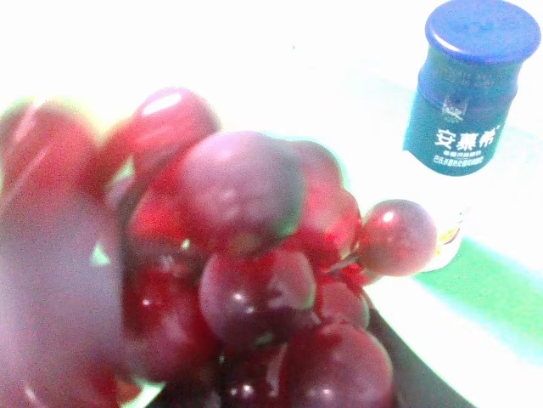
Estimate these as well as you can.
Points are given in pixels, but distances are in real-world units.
Question: From pixel column 467, row 204, how far is pixel column 155, row 20?
Answer: About 40.9 centimetres, straight-line.

Question: How much distance separates the camera from pixel column 495, row 317?
Answer: Looks like 32.7 centimetres.

Question: How far away from the viewer does pixel column 467, row 204 sit?
Answer: Its depth is about 29.2 centimetres.

Question: Where along the depth axis is pixel column 456, row 25, counting from the camera?
Answer: 23.0 centimetres or so.

Question: Tell me which of pixel column 412, row 65 and pixel column 438, row 21 sits nearer to the lens.
Answer: Pixel column 438, row 21 sits closer.

Question: what's the real distance pixel column 412, row 65 to pixel column 347, row 38
Answer: 6.5 centimetres

Question: Distance between pixel column 438, row 21 and pixel column 495, row 317 please
Answer: 19.2 centimetres

Question: Could you estimate how far pixel column 347, row 38 is from the camera?
Answer: 47.0 centimetres.

